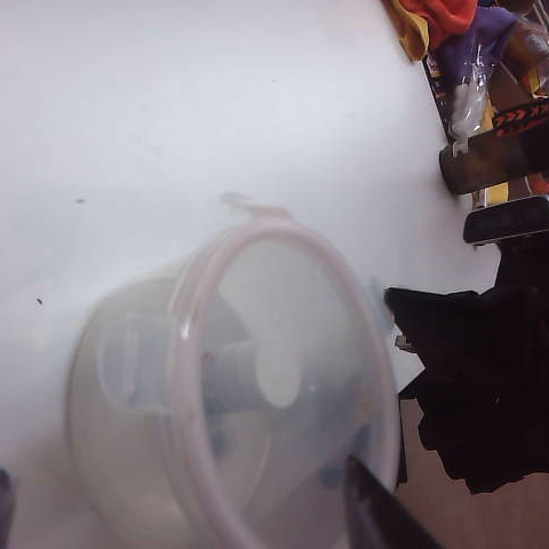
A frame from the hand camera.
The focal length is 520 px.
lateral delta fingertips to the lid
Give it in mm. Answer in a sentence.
I'd say 16 mm to the right.
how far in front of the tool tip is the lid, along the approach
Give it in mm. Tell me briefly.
Approx. 123 mm.
